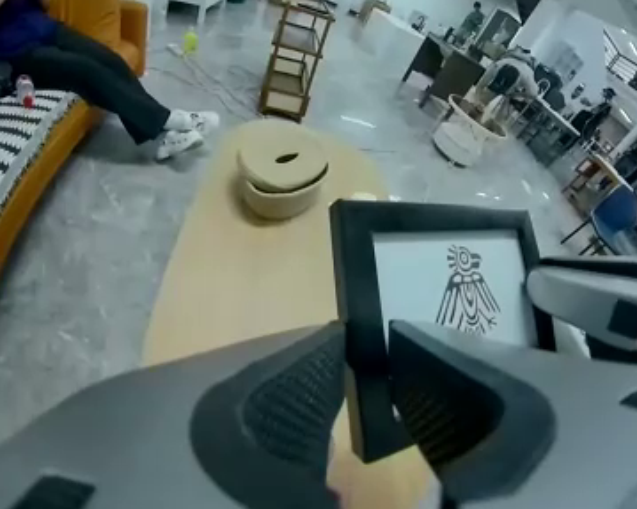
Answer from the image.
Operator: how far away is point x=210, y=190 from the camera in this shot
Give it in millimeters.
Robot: 563
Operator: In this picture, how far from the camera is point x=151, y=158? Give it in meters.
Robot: 1.076
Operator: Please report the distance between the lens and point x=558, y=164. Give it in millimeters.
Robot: 3059
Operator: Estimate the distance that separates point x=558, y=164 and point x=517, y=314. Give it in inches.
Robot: 192.0
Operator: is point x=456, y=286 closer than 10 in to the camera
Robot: Yes.
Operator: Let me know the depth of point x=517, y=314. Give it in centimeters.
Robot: 14.0
